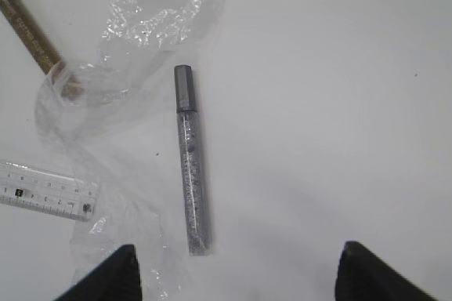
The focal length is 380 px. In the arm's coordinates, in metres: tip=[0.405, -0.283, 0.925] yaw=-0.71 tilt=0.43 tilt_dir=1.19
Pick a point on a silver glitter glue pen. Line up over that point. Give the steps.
Silver glitter glue pen: at (188, 119)
Where the gripper would land: (262, 207)
Gap right in the picture: about -0.051 m
Gap up in the picture: about 0.059 m
Picture right, in the arm's axes = (cos(yaw), sin(yaw)) = (cos(-0.71), sin(-0.71)) = (0.758, -0.652)
Picture up, in the arm's axes = (-sin(yaw), cos(yaw)) = (0.652, 0.758)
Move = gap right * picture right + gap up * picture up = -0.051 * (0.758, -0.652) + 0.059 * (0.652, 0.758) = (0.000, 0.078) m
Target = tip + move = (0.405, -0.283) + (0.000, 0.078) = (0.405, -0.205) m
Distance to move = sqrt(0.000^2 + 0.078^2) = 0.078 m
Lined up to begin with (within 0.02 m)? 0.078 >= 0.02, so no
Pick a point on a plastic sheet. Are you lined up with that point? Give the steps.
Plastic sheet: at (98, 113)
Where the gripper would land: (262, 207)
Gap right in the picture: about -0.120 m
Gap up in the picture: about 0.066 m
Picture right, in the arm's axes = (cos(yaw), sin(yaw)) = (cos(-0.71), sin(-0.71)) = (0.758, -0.652)
Picture up, in the arm's axes = (-sin(yaw), cos(yaw)) = (0.652, 0.758)
Move = gap right * picture right + gap up * picture up = -0.120 * (0.758, -0.652) + 0.066 * (0.652, 0.758) = (-0.048, 0.128) m
Target = tip + move = (0.405, -0.283) + (-0.048, 0.128) = (0.357, -0.155) m
Distance to move = sqrt((-0.048)^2 + 0.128^2) = 0.137 m
Lined up (within 0.02 m)? 0.137 >= 0.02, so no
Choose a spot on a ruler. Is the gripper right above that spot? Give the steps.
Ruler: at (16, 184)
Where the gripper would land: (262, 207)
Gap right in the picture: about -0.178 m
Gap up in the picture: about 0.015 m
Picture right, in the arm's axes = (cos(yaw), sin(yaw)) = (cos(-0.71), sin(-0.71)) = (0.758, -0.652)
Picture up, in the arm's axes = (-sin(yaw), cos(yaw)) = (0.652, 0.758)
Move = gap right * picture right + gap up * picture up = -0.178 * (0.758, -0.652) + 0.015 * (0.652, 0.758) = (-0.125, 0.127) m
Target = tip + move = (0.405, -0.283) + (-0.125, 0.127) = (0.280, -0.156) m
Distance to move = sqrt((-0.125)^2 + 0.127^2) = 0.178 m
Lined up (within 0.02 m)? 0.178 >= 0.02, so no
